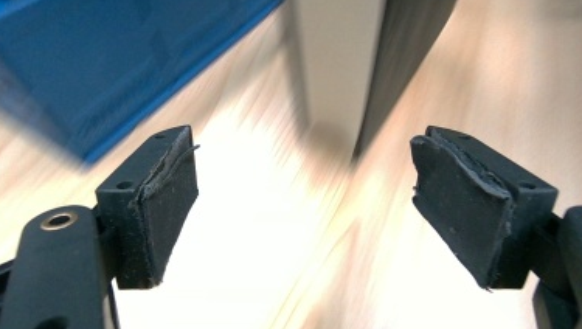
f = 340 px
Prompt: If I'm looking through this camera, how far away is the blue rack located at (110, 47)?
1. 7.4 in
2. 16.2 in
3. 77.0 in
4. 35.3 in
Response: 1.

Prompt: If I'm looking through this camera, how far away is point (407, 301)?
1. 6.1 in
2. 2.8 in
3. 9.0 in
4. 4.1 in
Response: 1.

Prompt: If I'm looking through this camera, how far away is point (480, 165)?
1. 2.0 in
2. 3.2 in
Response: 2.

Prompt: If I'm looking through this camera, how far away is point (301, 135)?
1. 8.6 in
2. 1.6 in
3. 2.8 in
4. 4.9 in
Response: 1.

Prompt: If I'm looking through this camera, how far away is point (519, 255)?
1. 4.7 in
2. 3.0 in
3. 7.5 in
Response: 2.

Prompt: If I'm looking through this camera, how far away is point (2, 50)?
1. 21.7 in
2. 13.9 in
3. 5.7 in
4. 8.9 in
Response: 3.

